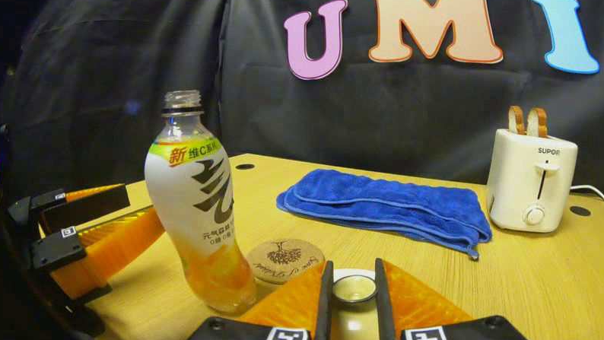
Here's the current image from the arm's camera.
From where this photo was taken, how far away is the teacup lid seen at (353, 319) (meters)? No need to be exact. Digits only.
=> 0.10
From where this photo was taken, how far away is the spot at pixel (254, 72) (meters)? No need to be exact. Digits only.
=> 0.92
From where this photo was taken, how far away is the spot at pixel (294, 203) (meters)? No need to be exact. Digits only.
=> 0.42
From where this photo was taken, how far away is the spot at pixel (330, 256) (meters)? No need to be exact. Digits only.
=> 0.29
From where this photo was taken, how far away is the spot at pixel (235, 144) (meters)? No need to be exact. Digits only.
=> 1.05
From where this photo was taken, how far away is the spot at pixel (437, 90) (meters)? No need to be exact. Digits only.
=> 0.54
